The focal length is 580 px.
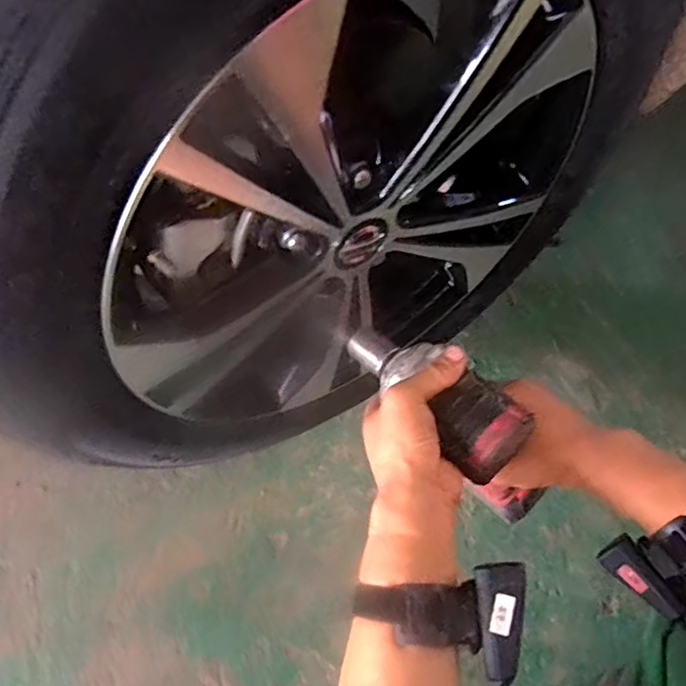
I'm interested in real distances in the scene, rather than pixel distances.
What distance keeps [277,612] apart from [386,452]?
44.1 cm

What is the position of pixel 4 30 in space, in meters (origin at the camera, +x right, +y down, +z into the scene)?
(-0.128, -0.115, 0.243)

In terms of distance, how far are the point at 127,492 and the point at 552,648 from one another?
61.9cm

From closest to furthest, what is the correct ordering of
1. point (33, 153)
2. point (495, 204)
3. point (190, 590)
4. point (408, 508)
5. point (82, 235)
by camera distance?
1. point (33, 153)
2. point (82, 235)
3. point (408, 508)
4. point (495, 204)
5. point (190, 590)

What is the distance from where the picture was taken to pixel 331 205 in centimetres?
43.3

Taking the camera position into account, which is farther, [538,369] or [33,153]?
[538,369]

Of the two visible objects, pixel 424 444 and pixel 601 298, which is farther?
pixel 601 298

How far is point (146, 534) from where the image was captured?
757 mm

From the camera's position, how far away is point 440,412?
0.427 m

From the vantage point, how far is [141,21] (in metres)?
0.257

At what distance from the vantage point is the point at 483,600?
0.339 m

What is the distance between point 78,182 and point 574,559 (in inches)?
29.32

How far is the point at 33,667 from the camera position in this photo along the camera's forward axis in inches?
26.01

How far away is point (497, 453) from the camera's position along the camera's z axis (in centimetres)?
40.1

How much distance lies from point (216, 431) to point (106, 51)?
397mm

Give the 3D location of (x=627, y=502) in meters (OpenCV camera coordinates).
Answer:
(0.214, 0.121, 0.417)

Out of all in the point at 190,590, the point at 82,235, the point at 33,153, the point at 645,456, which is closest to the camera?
the point at 33,153

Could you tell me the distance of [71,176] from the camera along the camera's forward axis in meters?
0.287

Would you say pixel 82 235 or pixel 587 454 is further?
pixel 587 454

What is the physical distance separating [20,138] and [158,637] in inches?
24.73

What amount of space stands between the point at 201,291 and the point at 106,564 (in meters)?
0.471

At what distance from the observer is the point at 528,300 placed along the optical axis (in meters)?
0.990

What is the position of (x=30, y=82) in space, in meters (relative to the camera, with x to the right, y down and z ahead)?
(-0.124, -0.100, 0.252)
